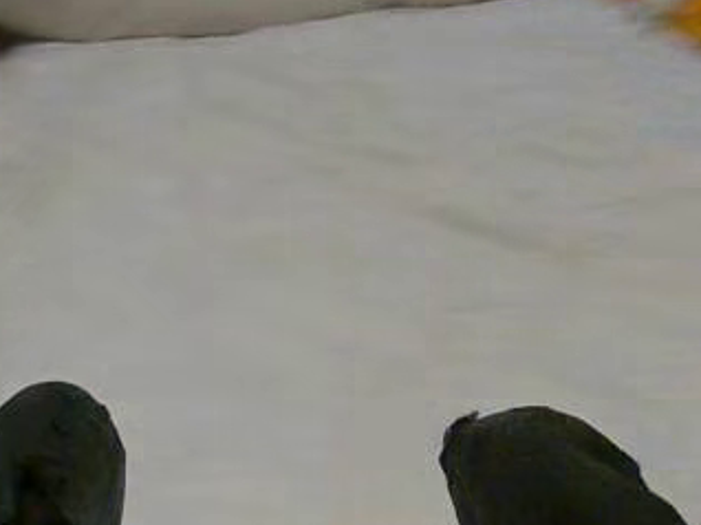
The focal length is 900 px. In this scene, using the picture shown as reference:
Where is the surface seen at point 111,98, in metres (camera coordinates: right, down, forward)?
(-0.223, -0.153, 0.831)

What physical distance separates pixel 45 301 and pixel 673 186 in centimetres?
40.6

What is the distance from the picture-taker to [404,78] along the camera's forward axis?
2.802 feet

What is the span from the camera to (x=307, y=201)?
61.3cm

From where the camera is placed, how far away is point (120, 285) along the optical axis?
513 mm

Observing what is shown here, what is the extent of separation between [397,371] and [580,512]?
1.189ft

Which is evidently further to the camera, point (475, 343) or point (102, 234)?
point (102, 234)

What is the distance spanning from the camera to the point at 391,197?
2.027 ft

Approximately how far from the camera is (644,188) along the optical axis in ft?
2.038

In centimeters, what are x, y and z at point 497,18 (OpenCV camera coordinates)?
(14.7, -24.8, 98.8)

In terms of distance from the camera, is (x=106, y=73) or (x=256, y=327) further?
(x=106, y=73)

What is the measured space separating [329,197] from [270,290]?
0.131 m

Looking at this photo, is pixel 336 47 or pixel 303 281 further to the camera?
pixel 336 47

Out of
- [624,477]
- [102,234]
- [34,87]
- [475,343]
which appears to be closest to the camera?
[624,477]

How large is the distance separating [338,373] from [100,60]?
0.612 m

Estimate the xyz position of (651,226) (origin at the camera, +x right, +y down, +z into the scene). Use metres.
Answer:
(0.177, -0.020, 0.574)

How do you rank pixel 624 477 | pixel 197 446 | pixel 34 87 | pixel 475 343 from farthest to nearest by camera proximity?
pixel 34 87, pixel 475 343, pixel 197 446, pixel 624 477

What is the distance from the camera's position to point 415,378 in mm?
431

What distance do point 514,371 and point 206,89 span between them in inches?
19.92

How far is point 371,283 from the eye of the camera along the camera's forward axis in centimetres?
51.5

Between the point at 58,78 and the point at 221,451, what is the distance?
24.26 inches

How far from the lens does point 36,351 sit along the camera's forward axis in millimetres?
449

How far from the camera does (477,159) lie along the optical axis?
67.7cm
